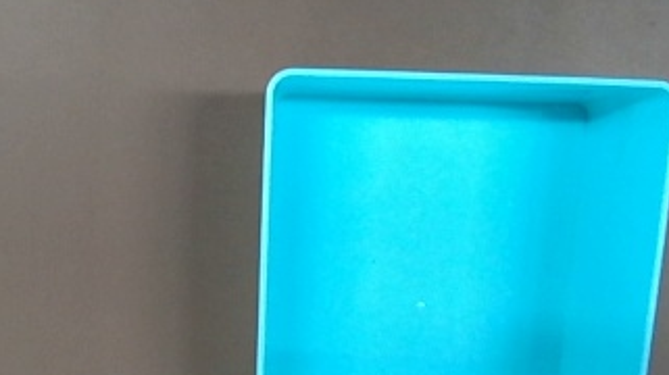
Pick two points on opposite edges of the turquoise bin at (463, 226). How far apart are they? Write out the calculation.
Physical size ~ 25.2 cm
Edge pixels: (260, 322), (651, 336)
Size in the image = sqrt((651 - 260)**2 + (336 - 322)**2) = 391 px
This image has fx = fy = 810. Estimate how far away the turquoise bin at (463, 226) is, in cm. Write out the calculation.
Distance = focal length * physical size / size in the image = 810 * 25.2 / 391 = 52.2 cm
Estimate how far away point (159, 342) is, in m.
0.586
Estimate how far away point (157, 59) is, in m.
0.550
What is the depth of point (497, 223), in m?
0.571
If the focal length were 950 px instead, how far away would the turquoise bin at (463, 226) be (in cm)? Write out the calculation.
Distance = focal length * physical size / size in the image = 950 * 25.2 / 391 = 61.2 cm
